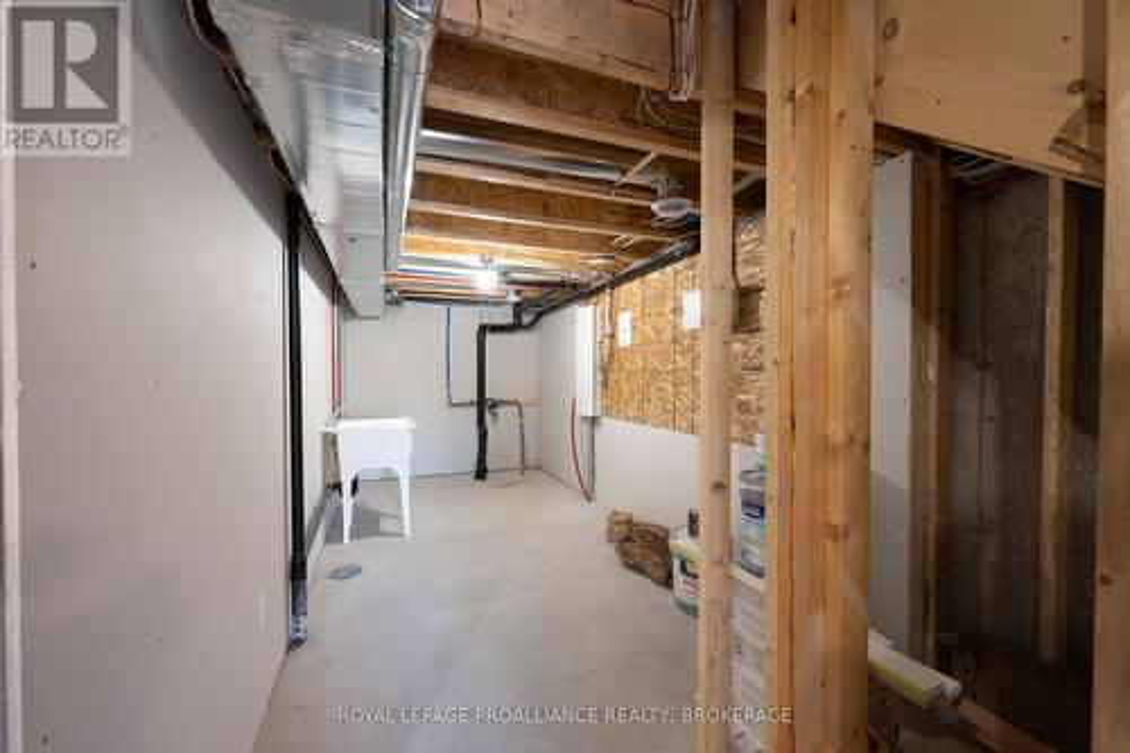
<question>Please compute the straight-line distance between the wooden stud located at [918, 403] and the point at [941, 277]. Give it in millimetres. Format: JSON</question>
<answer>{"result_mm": 526}</answer>
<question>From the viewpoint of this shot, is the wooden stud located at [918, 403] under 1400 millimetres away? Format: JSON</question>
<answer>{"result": false}</answer>
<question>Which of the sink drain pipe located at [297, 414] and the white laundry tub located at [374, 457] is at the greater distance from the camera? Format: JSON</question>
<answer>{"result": "white laundry tub"}</answer>
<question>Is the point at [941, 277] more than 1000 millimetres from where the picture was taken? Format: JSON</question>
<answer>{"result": true}</answer>
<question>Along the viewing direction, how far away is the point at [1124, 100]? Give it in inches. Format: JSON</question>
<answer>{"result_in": 42.8}</answer>
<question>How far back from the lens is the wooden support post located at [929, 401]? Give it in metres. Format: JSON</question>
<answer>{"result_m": 2.378}</answer>
